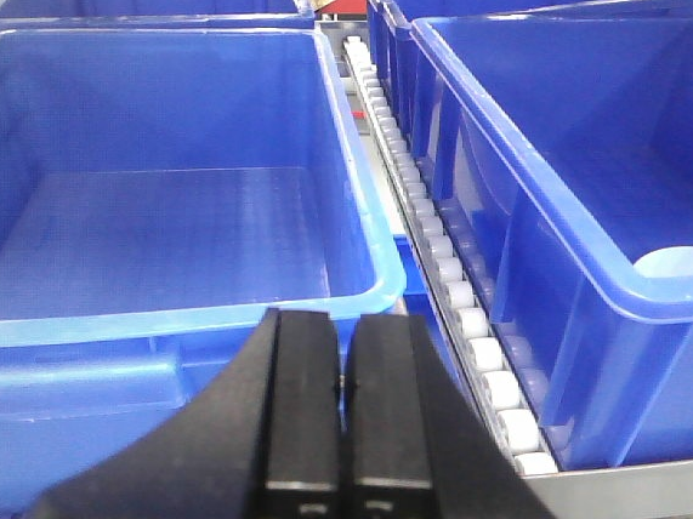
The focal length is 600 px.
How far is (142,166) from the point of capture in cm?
64.8

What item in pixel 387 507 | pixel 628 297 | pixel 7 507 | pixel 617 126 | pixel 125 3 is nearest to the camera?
pixel 387 507

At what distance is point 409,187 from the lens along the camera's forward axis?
69.6 centimetres

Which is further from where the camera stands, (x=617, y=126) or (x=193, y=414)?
(x=617, y=126)

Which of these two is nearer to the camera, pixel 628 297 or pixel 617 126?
pixel 628 297

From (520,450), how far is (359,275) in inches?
7.15

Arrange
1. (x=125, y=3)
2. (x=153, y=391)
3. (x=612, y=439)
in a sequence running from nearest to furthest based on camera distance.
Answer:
(x=153, y=391) < (x=612, y=439) < (x=125, y=3)

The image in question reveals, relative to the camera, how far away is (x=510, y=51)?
678 mm

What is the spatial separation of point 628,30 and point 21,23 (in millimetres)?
647

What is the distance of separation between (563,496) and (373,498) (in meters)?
0.353

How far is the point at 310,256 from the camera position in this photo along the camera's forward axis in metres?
0.552

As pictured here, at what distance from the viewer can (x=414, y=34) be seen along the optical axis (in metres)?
0.626

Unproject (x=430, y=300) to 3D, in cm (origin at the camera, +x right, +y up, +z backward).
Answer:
(7.9, -3.8, -57.7)

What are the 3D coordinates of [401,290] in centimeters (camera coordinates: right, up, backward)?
(2.6, -1.5, -28.7)

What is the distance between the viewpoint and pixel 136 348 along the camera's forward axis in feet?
0.857

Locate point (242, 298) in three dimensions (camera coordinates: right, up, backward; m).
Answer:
(-0.088, -0.033, -0.506)

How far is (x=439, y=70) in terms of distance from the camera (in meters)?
0.547

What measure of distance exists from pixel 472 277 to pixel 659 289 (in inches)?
10.19

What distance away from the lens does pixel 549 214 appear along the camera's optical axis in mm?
356

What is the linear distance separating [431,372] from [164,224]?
513mm

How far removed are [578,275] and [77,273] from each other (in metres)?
0.405

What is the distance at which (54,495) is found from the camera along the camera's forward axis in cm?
6.5

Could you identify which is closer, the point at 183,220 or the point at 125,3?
the point at 183,220
